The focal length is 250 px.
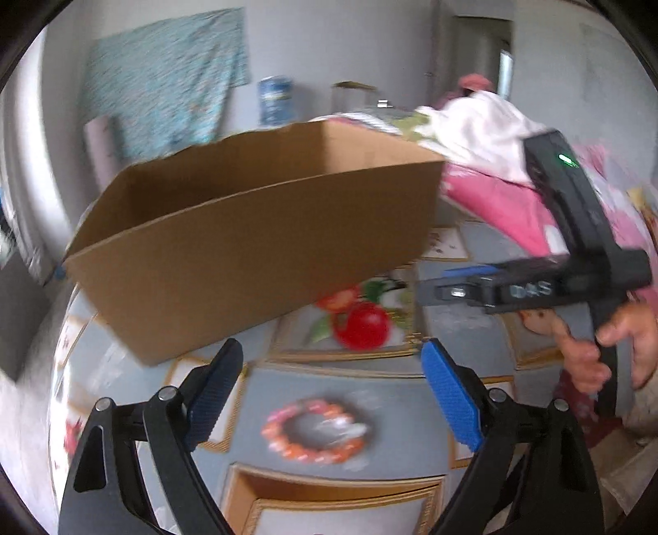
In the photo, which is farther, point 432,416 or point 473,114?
point 473,114

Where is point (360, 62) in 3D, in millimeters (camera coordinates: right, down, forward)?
(272, -1880, 1616)

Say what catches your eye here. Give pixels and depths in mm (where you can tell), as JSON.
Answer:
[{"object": "table", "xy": [411, 395], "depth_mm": 158}, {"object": "bracelet", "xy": [315, 432]}, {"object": "patterned tablecloth", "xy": [370, 383], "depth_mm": 166}]

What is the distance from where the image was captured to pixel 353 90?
1.800m

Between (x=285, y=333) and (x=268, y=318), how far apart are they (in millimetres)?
18

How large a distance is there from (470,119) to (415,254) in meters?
0.477

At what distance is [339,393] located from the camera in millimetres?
161

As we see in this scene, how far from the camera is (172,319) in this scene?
0.474 feet

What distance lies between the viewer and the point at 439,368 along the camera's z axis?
90mm

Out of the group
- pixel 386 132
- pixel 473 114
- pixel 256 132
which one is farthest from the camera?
pixel 386 132

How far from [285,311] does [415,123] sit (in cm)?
66.5

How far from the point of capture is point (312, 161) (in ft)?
1.171

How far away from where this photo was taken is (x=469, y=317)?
21.0 centimetres

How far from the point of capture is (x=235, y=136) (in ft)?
0.906

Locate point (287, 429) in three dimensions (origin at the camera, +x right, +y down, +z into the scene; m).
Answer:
(-0.027, 0.097, 0.140)

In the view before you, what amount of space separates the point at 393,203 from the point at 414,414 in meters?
0.154

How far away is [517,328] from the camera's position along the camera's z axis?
0.197 meters

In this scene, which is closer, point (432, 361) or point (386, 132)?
point (432, 361)
